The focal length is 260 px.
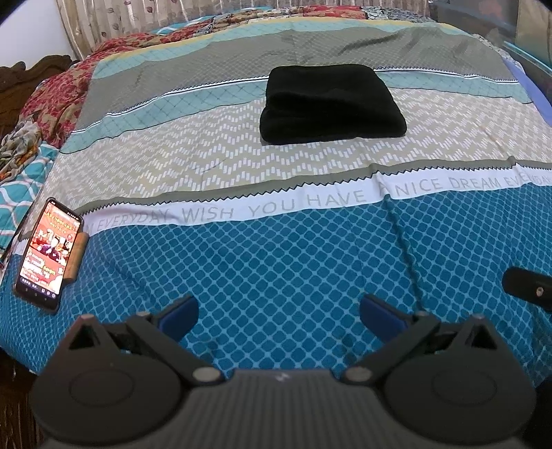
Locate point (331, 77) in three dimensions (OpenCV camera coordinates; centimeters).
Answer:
(8.4, -27.9, 38.0)

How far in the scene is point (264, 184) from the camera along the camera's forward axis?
0.316 meters

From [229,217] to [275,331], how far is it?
14.2 cm

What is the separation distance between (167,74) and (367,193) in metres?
0.619

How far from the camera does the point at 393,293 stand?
0.203m

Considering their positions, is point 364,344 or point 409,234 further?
point 409,234

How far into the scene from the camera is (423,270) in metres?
0.213

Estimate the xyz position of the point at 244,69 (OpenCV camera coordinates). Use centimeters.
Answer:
(-9.0, -39.8, 50.9)

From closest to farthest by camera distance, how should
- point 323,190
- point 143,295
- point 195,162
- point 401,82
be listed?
1. point 143,295
2. point 323,190
3. point 195,162
4. point 401,82

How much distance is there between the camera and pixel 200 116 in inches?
18.43

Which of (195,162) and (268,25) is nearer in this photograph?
(195,162)

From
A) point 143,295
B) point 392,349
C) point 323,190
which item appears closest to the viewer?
point 392,349

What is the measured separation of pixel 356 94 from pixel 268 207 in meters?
0.227

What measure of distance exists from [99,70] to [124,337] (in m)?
0.965

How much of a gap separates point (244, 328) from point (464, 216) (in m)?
0.252

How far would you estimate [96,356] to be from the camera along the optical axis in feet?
0.185

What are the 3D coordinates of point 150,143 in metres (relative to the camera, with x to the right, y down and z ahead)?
(-0.260, -0.187, 0.435)

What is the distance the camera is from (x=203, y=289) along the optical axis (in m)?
0.236

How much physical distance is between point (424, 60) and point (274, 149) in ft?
1.628

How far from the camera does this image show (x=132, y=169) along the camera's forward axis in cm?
37.6

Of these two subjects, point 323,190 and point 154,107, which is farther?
point 154,107

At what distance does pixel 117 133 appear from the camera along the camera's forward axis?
49.9 centimetres

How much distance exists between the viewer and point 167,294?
23.0 centimetres
